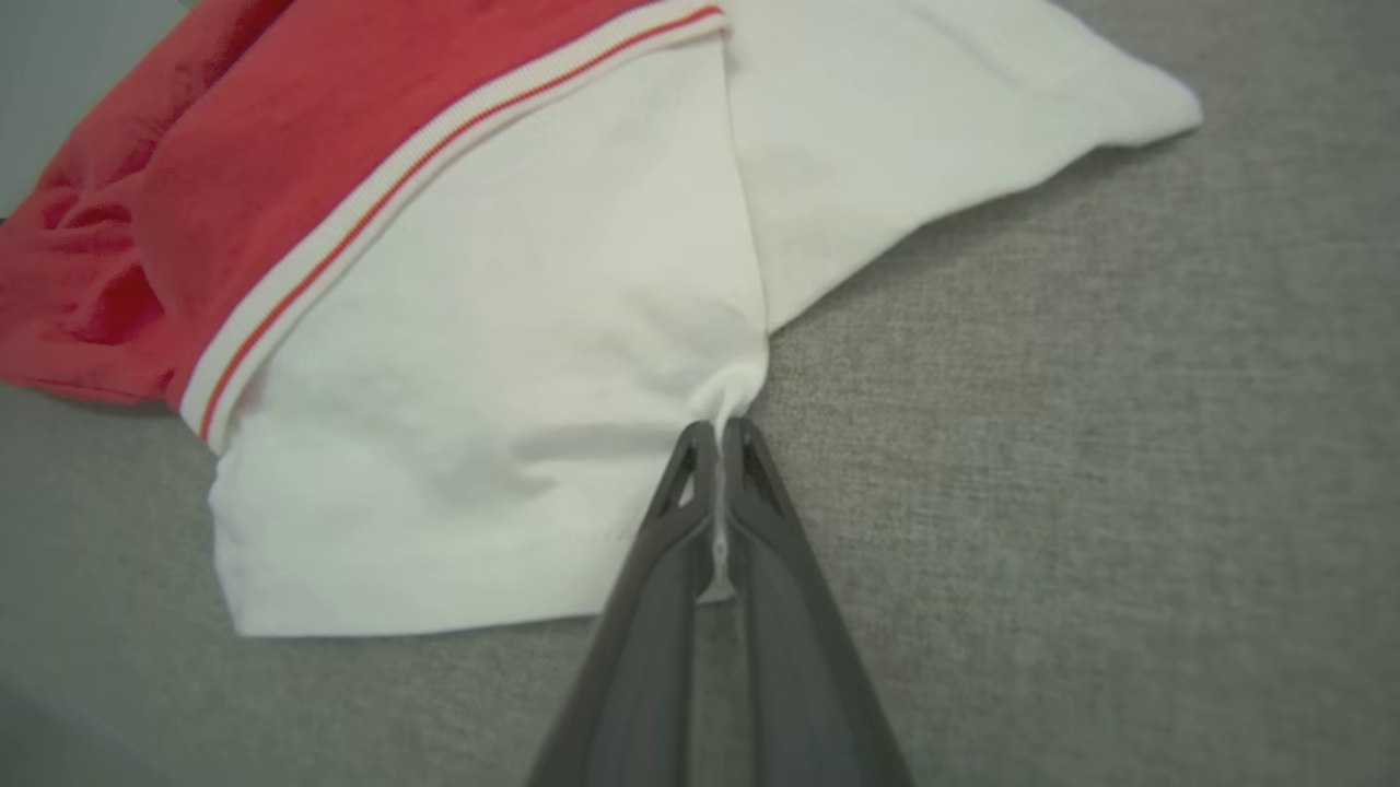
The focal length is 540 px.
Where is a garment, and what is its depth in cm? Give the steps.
Position in the image: (517, 309)
Opposite edges: (214, 511), (1106, 44)
Size in pixels = sqrt((1106 - 214)^2 + (511 - 44)^2) = 1007 px
Real size: about 21.6 cm
Depth = focal length * real size / size in pixels = 540 * 21.6 / 1007 = 11.6 cm
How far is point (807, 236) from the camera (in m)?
0.102
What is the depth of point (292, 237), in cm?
12.4
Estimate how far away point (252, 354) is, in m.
0.120
